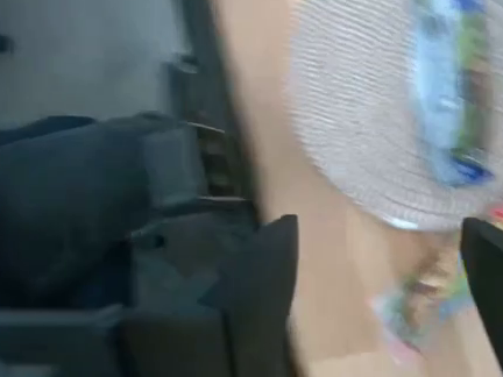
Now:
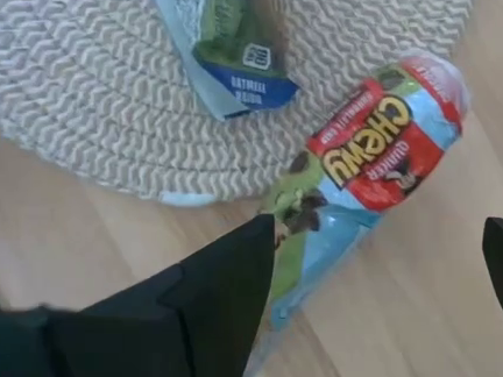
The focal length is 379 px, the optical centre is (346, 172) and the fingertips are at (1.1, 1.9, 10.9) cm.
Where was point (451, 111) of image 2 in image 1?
out of view
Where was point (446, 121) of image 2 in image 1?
out of view
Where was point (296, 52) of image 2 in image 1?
[495, 153]
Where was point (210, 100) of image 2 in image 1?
[438, 171]
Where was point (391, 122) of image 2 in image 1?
out of view
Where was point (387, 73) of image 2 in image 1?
out of view
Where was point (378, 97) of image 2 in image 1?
out of view
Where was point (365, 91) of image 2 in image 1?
out of view
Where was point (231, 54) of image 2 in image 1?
[463, 152]
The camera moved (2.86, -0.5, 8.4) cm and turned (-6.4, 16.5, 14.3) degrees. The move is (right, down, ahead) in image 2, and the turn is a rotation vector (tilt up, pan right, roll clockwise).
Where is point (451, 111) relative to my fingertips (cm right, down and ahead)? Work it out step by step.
In image 1: out of view, so can't triangulate
Depth ≈ 10.4 cm
Right of the camera = (x − centre x) × depth / focal length = (451 − 346) × 10.4 / 379 = 2.9 cm
Down from the camera = (y − centre y) × depth / focal length = (111 − 172) × 10.4 / 379 = -1.7 cm
Offset = (right, down, depth) − fingertips = (2.9, -1.7, 10.4) − (1.1, 1.9, 10.9) = (1.8, -3.6, -0.5) cm
Would closing now pinch that exact spot? no
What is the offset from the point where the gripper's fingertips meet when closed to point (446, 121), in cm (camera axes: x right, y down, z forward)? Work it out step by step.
In image 1: out of view, so can't triangulate
Depth ≈ 10.4 cm
Right of the camera = (x − centre x) × depth / focal length = (446 − 346) × 10.4 / 379 = 2.7 cm
Down from the camera = (y − centre y) × depth / focal length = (121 − 172) × 10.4 / 379 = -1.4 cm
Offset = (right, down, depth) − fingertips = (2.7, -1.4, 10.4) − (1.1, 1.9, 10.9) = (1.6, -3.3, -0.5) cm
Would closing now pinch that exact spot? no
